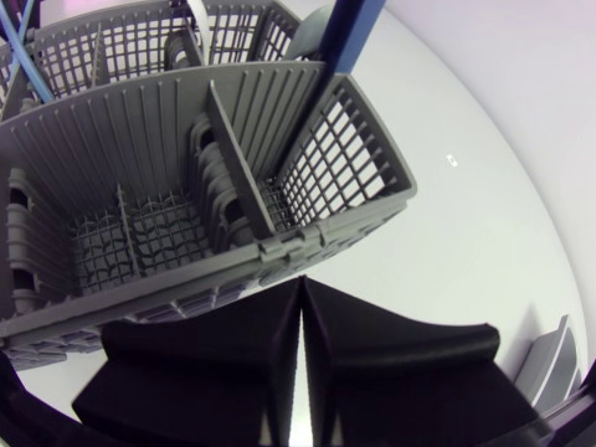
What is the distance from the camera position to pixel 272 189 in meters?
0.22

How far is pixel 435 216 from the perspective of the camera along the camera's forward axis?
274mm

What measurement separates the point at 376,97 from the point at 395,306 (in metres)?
0.26

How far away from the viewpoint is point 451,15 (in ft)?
1.39

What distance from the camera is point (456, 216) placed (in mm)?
288

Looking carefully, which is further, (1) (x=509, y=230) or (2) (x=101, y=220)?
(1) (x=509, y=230)

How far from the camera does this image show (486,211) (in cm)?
31.6

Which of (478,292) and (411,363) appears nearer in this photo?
(411,363)

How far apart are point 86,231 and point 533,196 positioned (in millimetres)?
656

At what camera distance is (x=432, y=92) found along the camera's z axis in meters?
0.40

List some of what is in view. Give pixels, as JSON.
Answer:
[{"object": "basket", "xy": [169, 186]}]

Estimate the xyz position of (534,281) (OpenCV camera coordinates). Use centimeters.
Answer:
(34.9, 9.2, 30.4)

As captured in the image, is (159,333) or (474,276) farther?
(474,276)

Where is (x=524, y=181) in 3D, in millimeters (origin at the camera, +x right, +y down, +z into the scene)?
(435, -74, 410)

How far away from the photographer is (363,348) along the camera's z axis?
0.134 feet

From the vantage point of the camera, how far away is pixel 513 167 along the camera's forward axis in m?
0.41

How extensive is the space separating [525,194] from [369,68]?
36.0 centimetres

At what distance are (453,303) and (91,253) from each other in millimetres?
315
